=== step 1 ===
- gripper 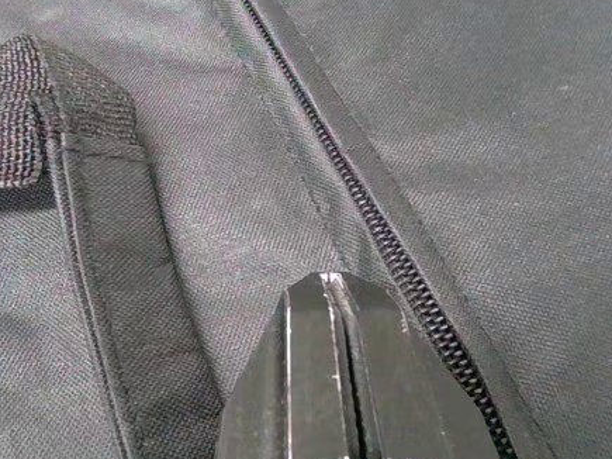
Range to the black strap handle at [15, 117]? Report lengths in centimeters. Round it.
11
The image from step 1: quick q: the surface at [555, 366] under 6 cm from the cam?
no
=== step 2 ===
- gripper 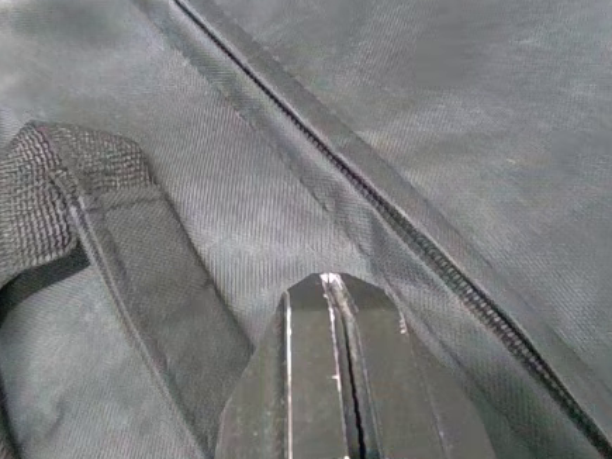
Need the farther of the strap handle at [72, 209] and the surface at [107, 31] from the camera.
surface at [107, 31]
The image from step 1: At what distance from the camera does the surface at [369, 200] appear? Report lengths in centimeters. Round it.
11
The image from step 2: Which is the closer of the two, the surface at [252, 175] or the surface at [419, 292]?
surface at [419, 292]
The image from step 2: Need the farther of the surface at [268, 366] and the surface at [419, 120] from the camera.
surface at [419, 120]
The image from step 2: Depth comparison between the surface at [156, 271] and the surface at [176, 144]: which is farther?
surface at [176, 144]
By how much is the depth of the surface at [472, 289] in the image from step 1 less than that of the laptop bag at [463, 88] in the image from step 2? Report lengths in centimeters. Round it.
3
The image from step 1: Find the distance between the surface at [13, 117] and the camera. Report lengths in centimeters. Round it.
11
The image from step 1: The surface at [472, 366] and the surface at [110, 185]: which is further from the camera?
surface at [110, 185]
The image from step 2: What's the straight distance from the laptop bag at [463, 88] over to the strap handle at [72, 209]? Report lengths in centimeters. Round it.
9
